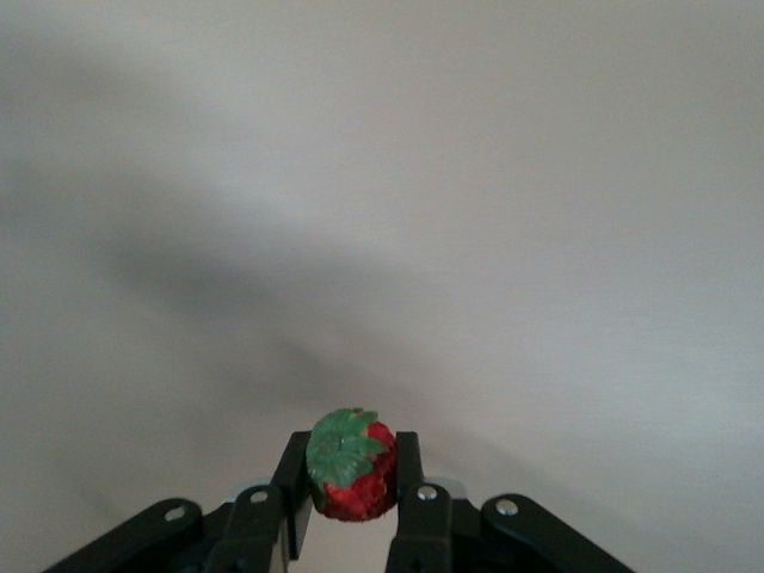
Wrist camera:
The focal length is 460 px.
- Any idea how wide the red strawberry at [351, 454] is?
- Approximately 2.6 cm
